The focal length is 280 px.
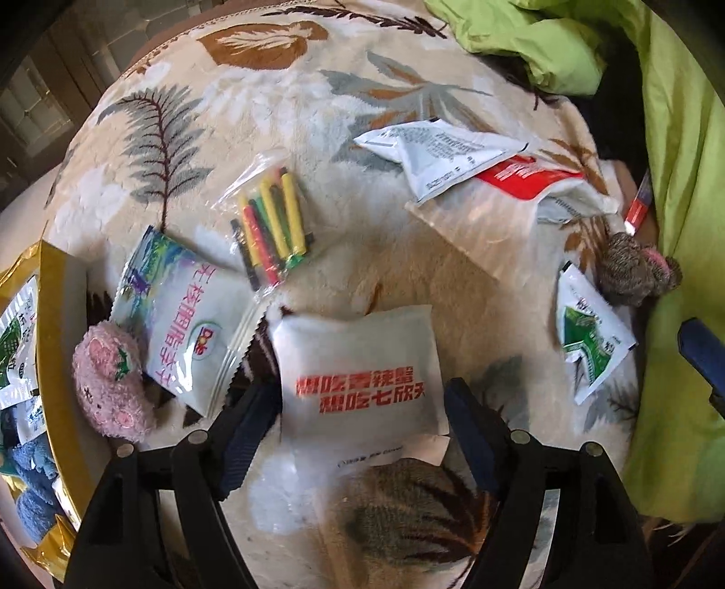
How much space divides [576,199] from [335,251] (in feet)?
0.46

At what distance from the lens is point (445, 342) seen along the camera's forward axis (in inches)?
5.10

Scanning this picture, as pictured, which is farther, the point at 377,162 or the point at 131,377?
the point at 377,162

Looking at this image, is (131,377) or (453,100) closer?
(131,377)

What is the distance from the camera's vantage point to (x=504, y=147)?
11.1 centimetres

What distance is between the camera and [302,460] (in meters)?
0.10

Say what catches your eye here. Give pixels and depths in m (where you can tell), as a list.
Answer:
- lime-green quilt [680, 181]
- leaf-patterned blanket [281, 113]: 0.141 m
- yellow box [56, 344]
- brown knitted toy [635, 267]
- pink plush toy [111, 378]

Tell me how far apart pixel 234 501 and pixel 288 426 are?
2.21 inches

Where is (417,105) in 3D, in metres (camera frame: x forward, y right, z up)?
(0.157, 0.041, 0.142)

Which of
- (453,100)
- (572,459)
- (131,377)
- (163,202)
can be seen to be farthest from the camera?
(453,100)

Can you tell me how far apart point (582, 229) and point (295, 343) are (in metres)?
0.21

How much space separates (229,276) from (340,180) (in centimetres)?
7.4

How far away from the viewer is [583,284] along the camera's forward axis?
0.13 metres

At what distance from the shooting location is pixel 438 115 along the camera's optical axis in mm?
158

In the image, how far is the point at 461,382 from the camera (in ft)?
0.36

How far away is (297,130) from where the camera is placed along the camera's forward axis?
0.454ft

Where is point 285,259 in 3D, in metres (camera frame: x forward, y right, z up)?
(0.111, -0.030, 0.019)

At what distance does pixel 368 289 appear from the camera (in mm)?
129
